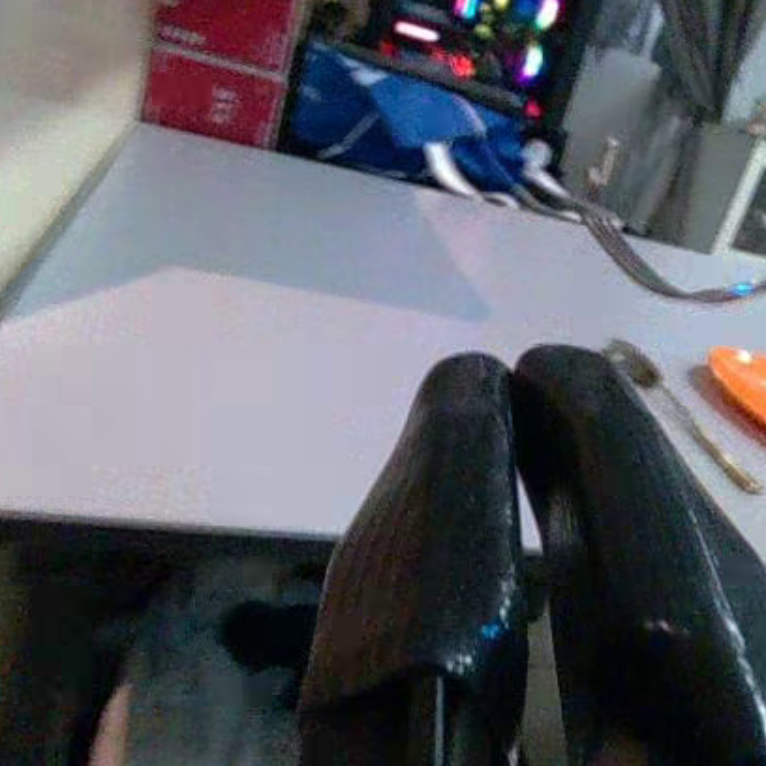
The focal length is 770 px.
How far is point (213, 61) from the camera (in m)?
0.880
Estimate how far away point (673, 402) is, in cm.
55.8
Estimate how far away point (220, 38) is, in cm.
87.5
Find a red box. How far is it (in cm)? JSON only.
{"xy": [224, 100], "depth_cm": 89.8}
